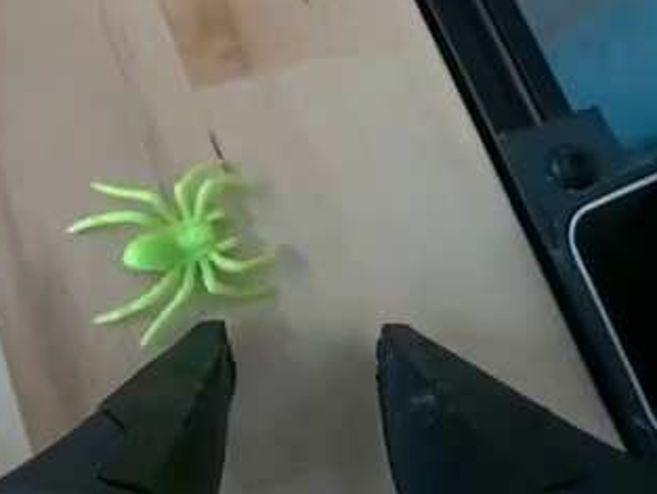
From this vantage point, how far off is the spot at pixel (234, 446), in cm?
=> 10.8 cm, roughly.
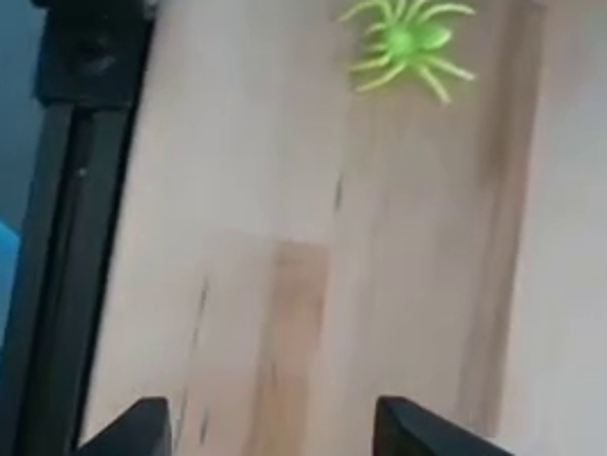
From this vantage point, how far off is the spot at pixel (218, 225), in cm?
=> 17.8 cm, roughly.
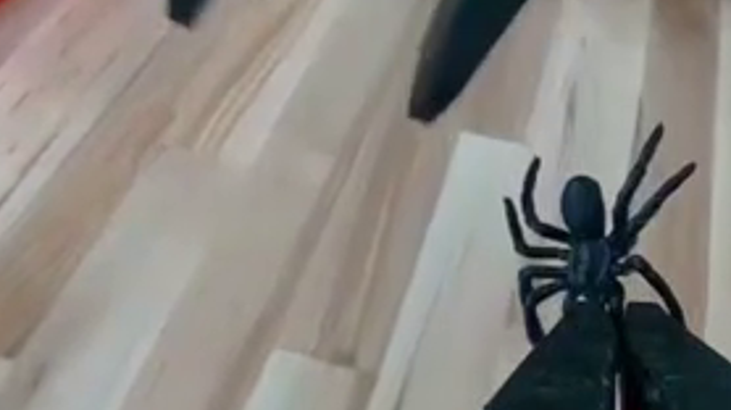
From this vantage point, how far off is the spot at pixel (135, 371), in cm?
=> 35.1 cm, roughly.
